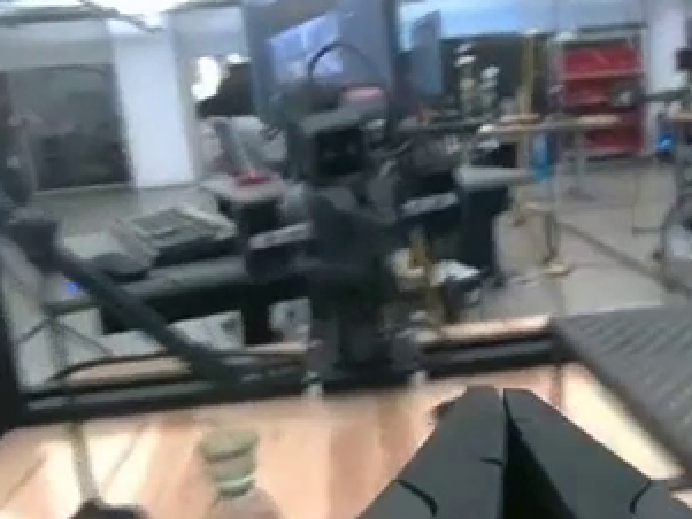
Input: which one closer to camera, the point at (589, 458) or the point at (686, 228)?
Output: the point at (589, 458)
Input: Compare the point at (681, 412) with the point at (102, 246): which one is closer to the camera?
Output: the point at (681, 412)
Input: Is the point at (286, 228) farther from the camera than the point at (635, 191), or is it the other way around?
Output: the point at (635, 191)
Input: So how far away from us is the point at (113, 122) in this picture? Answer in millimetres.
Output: around 4548 mm
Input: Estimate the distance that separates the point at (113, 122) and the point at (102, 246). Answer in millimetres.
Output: around 3568 mm
